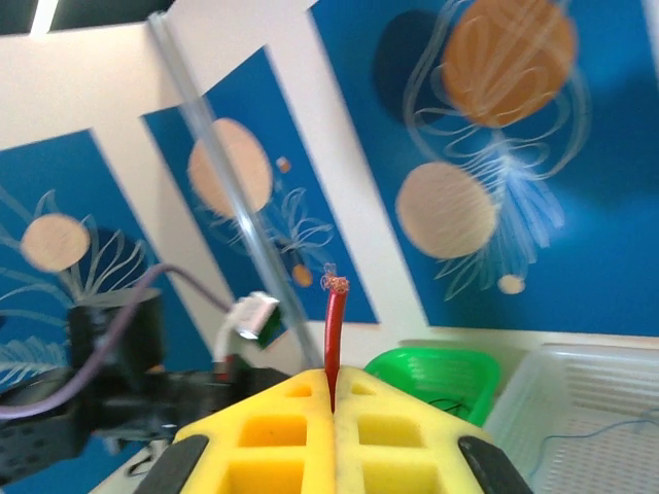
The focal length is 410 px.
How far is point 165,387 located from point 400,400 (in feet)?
0.994

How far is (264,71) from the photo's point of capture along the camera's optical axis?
783 mm

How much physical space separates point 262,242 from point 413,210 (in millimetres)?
446

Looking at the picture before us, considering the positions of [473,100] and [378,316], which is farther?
[378,316]

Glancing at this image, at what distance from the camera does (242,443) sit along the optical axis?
6.7 centimetres

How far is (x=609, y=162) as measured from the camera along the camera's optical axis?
1.593 ft

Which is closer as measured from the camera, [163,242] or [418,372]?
[418,372]

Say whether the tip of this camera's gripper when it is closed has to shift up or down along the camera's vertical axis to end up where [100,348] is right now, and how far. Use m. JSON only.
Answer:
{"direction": "down", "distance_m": 0.043}

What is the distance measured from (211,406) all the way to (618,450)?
22.12 inches

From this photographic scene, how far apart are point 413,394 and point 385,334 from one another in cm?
14.1

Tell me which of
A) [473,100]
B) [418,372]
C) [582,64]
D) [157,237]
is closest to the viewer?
[582,64]

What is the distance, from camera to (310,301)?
102.9 centimetres

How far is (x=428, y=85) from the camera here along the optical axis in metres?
0.588

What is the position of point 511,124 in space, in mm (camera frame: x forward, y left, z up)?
(539, -246, 165)

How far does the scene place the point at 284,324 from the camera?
1069mm

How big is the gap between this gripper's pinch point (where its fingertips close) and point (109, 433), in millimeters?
310

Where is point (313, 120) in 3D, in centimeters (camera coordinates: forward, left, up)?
(75.8, 2.6, 23.7)

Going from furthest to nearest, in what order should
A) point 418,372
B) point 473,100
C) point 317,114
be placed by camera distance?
point 418,372 > point 317,114 > point 473,100

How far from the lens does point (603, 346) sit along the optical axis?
59.0 cm

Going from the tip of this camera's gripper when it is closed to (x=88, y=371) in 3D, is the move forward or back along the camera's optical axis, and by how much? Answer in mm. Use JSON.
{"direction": "forward", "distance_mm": 210}

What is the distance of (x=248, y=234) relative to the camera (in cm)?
100.7

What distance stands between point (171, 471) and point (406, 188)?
26.38 inches

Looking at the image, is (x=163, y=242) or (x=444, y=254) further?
(x=163, y=242)

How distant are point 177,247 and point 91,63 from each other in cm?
41.0

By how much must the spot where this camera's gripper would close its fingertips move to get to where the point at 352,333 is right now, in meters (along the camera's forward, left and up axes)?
(0.880, -0.059, -0.175)

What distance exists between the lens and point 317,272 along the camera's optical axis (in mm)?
957

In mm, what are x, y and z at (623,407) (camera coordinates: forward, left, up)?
(576, -425, -230)
